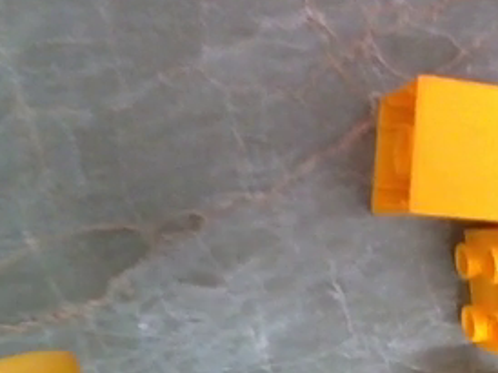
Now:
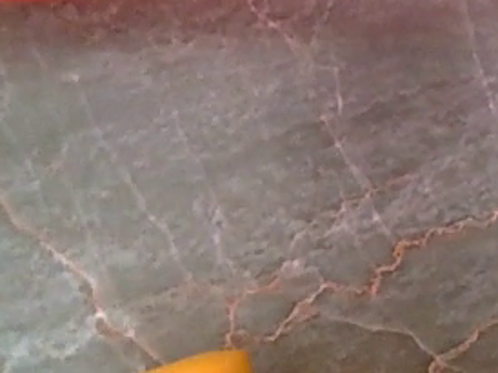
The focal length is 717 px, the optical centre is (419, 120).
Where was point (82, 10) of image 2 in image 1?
out of view
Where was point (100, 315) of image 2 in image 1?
[308, 11]
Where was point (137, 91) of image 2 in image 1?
out of view
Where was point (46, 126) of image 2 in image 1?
out of view
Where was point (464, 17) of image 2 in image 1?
out of view
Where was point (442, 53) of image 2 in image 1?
out of view
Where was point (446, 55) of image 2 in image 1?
out of view
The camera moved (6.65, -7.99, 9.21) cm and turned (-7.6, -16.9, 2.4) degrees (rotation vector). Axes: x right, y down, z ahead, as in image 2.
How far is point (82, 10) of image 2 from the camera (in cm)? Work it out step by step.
Match in image 1: out of view, so can't triangulate
Depth: about 9.4 cm
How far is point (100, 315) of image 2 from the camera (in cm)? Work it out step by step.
Match in image 1: (308, 11)
Lens distortion: small
With the camera's turn undone = (308, 11) rotated by (7.6, 16.9, -2.4) degrees = (514, -89)
Parallax in x = 514 - 100 = 414 px
Pixels from centre = 514 - 419 = 95 px
Depth = (focal length * move right - pixels from centre * move ahead) / parallax = (717 * 6.65 - 95 * 9.21) / 414 = (4768.05 - 874.95) / 414 = 3893.1 / 414 = 9.4 cm
